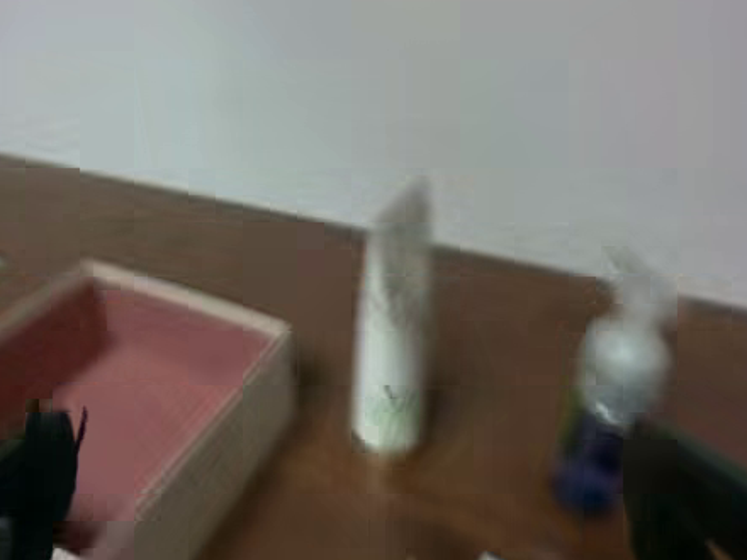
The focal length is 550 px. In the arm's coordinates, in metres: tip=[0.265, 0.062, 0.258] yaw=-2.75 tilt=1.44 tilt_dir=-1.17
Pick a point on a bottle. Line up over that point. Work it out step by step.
Bottle: pixel (606, 401)
Spot straight below the gripper: below the picture
Gap right in the picture ≈ 0.144 m
Gap up in the picture ≈ 0.166 m
Picture right, in the arm's axes = (cos(yaw), sin(yaw)) = (cos(-2.75), sin(-2.75)) = (-0.924, -0.382)
Picture up, in the arm's axes = (-sin(yaw), cos(yaw)) = (0.382, -0.924)
Move = gap right × picture right + gap up × picture up = 0.144 × (-0.924, -0.382) + 0.166 × (0.382, -0.924) = (-0.070, -0.208) m
Goal = tip + move = (0.265, 0.062) + (-0.070, -0.208) = (0.195, -0.146) m
Distance to move = √((-0.070)² + (-0.208)²) = 0.219 m
Lined up before the move (within 0.02 m)? 0.219 ≥ 0.02, so no
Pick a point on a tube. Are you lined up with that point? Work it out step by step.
Tube: pixel (393, 333)
Spot straight below the gripper: below the picture
Gap right in the picture ≈ 0.020 m
Gap up in the picture ≈ 0.184 m
Picture right, in the arm's axes = (cos(yaw), sin(yaw)) = (cos(-2.75), sin(-2.75)) = (-0.924, -0.382)
Picture up, in the arm's axes = (-sin(yaw), cos(yaw)) = (0.382, -0.924)
Move = gap right × picture right + gap up × picture up = 0.020 × (-0.924, -0.382) + 0.184 × (0.382, -0.924) = (0.052, -0.178) m
Goal = tip + move = (0.265, 0.062) + (0.052, -0.178) = (0.317, -0.116) m
Distance to move = √(0.052² + (-0.178)²) = 0.185 m
Lined up (within 0.02 m)? 0.185 ≥ 0.02, so no
